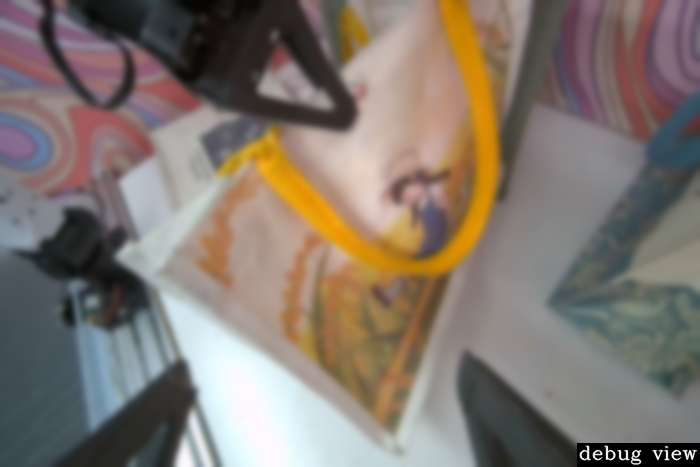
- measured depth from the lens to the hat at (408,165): 219 millimetres
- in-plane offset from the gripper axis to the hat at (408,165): 59 millimetres to the right / 22 millimetres up
